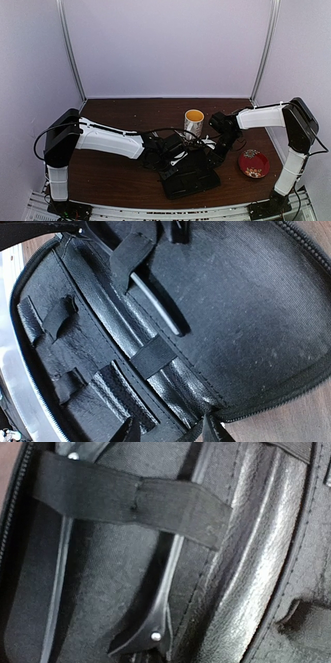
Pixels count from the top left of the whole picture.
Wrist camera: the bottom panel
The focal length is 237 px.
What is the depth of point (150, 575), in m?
0.091
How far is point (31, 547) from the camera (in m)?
0.100
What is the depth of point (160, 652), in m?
0.082
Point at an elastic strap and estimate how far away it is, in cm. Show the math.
Pixel: (132, 499)
Edge pixels: (126, 523), (137, 475)
Span in the image = sqrt((137 - 126)^2 + (523 - 475)^2) = 49 px
Physical span: about 1.8 cm
Distance from the camera = focal length * physical span / span in the image = 237 * 1.8 / 49 = 8.7 cm
